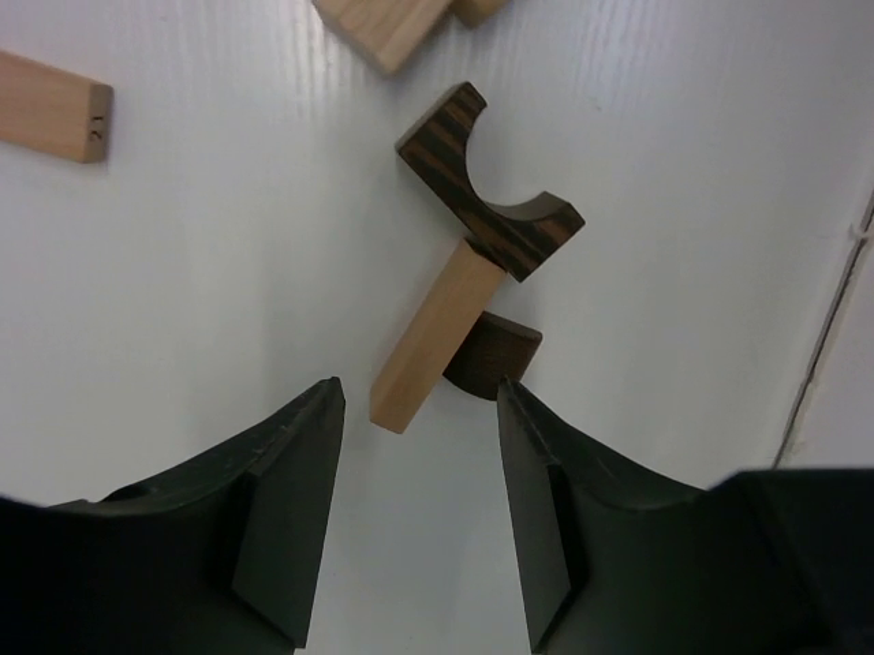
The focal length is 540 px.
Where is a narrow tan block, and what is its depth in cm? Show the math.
Pixel: (469, 280)
Edges: (378, 424), (483, 258)
Apparent span = sqrt((483 - 378)^2 + (424 - 258)^2) = 196 px
True span: about 7.3 cm
Depth = focal length * true span / apparent span = 540 * 7.3 / 196 = 20.1 cm
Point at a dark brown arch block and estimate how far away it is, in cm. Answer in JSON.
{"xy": [520, 238], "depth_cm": 17.4}
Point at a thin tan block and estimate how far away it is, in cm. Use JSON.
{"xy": [384, 27], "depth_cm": 14.7}
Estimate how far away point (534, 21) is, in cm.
17.6
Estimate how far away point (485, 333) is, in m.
0.203
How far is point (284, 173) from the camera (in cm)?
18.6
